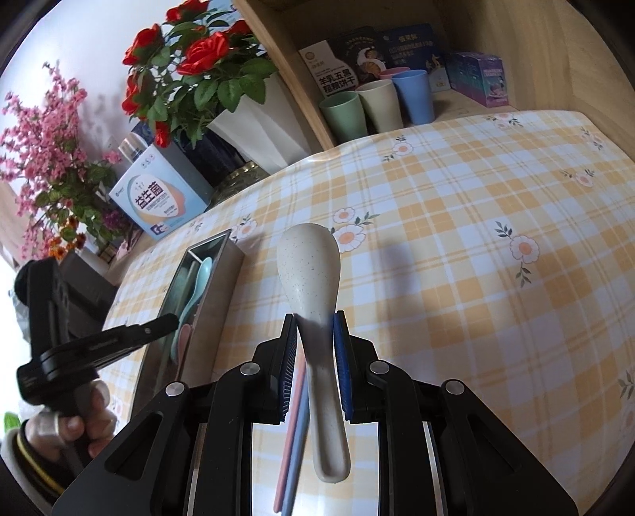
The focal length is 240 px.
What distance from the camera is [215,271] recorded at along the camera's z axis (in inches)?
10.02

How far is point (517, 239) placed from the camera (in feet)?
0.514

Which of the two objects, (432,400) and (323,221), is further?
(323,221)

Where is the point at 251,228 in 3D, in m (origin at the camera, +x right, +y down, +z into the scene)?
(-0.092, -0.052, 0.354)

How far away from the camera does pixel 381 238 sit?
0.230m

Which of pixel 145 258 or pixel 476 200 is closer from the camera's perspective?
pixel 476 200

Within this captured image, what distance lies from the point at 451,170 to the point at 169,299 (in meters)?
0.386

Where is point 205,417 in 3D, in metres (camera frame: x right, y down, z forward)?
(-0.035, 0.050, 0.063)

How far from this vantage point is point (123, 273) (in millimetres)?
717

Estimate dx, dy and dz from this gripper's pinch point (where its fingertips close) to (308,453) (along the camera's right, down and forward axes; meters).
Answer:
(-0.005, 0.097, 0.006)

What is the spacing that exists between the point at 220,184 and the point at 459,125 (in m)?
0.604

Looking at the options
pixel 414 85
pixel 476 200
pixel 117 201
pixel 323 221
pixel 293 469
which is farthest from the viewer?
pixel 117 201

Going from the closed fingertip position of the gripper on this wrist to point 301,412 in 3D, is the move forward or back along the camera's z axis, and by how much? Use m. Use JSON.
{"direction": "forward", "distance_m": 0.029}

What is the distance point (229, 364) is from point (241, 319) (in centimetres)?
5.1

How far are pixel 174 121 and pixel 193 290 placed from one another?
0.917ft

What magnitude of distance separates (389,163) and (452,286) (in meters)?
0.207

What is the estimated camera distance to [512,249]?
15.5 centimetres

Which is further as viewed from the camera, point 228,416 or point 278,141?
point 278,141

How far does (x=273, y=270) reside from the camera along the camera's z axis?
27.2 cm

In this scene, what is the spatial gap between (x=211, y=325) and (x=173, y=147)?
0.503 metres

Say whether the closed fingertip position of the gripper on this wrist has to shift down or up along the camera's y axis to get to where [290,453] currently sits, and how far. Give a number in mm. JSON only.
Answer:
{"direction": "down", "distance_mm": 102}

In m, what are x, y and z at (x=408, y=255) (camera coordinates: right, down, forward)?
(0.084, -0.007, 0.204)

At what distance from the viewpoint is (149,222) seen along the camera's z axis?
0.617 meters

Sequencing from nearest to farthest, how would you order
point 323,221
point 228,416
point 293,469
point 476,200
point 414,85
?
point 228,416, point 293,469, point 476,200, point 323,221, point 414,85

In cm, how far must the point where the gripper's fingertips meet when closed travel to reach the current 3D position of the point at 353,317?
7.1

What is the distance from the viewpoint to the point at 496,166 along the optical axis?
0.697 feet

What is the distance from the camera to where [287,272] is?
0.475 ft
